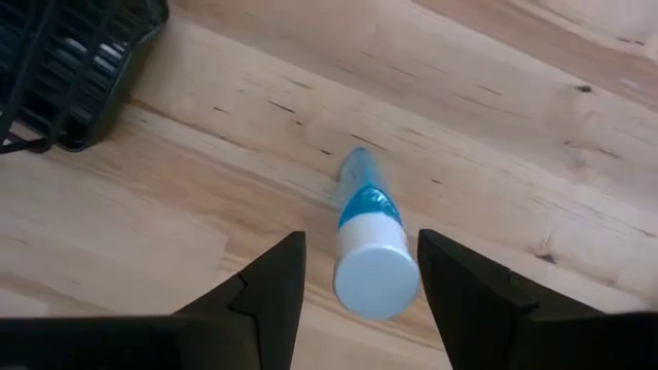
Operator: Tell me the gap between the fingertips and the white cap located at (375, 273).
Robot: ~0.025m.
